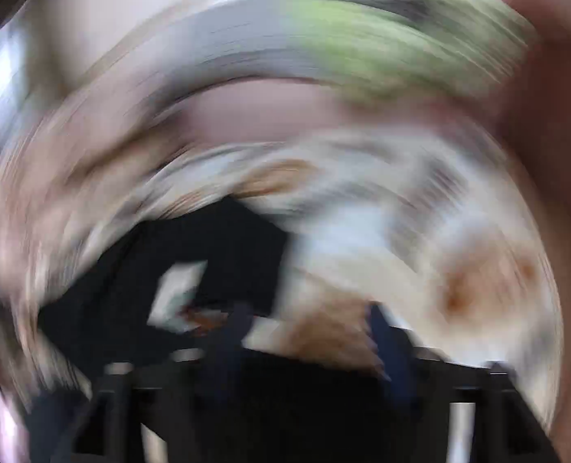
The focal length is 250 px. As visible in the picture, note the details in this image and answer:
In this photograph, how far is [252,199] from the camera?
1.412ft

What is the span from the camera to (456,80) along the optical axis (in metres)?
0.373

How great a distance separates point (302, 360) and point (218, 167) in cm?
48.2

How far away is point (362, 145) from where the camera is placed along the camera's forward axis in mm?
498

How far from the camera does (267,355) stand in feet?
0.699

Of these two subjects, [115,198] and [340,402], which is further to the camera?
[115,198]

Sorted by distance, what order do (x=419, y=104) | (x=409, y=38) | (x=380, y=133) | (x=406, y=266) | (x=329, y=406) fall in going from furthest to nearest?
(x=380, y=133) → (x=419, y=104) → (x=409, y=38) → (x=406, y=266) → (x=329, y=406)

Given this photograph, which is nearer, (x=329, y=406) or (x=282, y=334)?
(x=329, y=406)

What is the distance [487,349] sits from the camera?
0.159 m

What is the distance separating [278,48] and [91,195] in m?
0.605

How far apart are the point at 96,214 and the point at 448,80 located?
34.34 inches

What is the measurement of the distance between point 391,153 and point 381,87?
142mm

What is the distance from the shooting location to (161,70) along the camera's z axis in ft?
2.088

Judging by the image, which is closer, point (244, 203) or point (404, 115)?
point (244, 203)

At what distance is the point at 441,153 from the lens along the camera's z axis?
0.416m

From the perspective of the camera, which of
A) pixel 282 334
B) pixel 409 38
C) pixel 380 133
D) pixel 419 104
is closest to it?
pixel 282 334

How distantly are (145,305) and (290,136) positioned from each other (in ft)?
1.677

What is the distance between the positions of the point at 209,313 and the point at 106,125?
1.756 feet

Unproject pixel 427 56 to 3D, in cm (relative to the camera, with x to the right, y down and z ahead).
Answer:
(26.6, -34.7, 34.0)

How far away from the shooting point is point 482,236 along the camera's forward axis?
258 mm

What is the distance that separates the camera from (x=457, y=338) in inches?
7.15

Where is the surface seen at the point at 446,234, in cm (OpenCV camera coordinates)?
(20.9, 0.2, 27.8)

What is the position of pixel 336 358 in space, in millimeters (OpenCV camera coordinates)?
(43, 112, 198)
